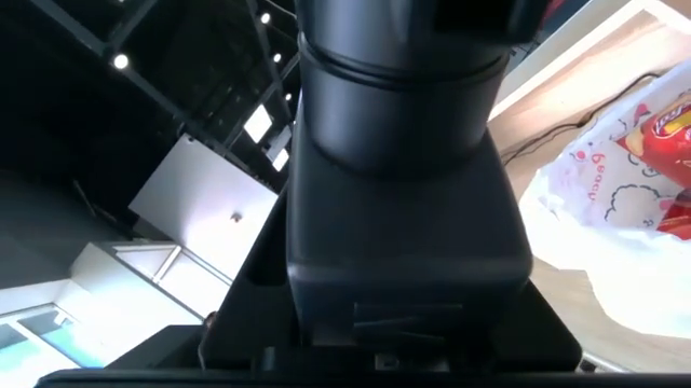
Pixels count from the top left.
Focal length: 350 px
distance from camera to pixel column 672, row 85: 15.0 inches
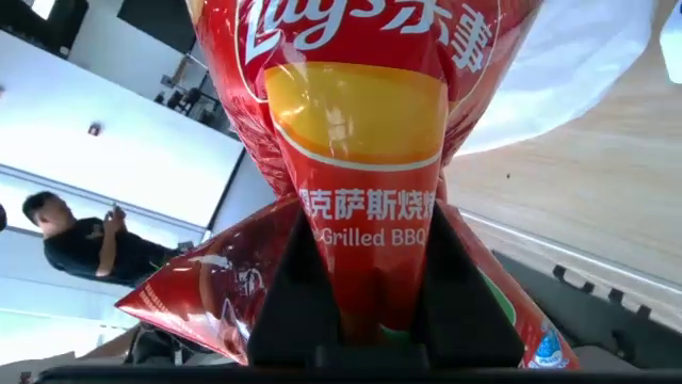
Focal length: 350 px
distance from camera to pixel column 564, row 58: 10.2 inches
